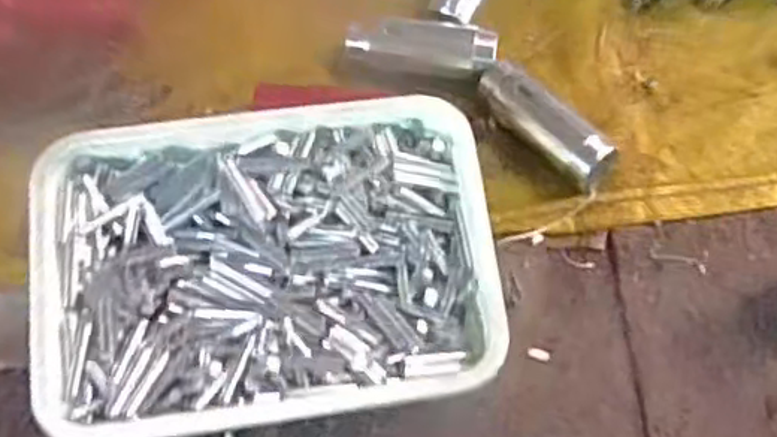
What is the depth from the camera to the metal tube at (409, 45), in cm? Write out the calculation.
Edge pixels: (342, 43), (498, 53)
Actual size across the line of sight ≈ 7.3 cm
Apparent size = √((498 − 342)² + (53 − 43)²) = 156 px
Focal length ≈ 900 px
Depth = focal length × actual size / apparent size = 900 × 7.3 / 156 = 42.1 cm
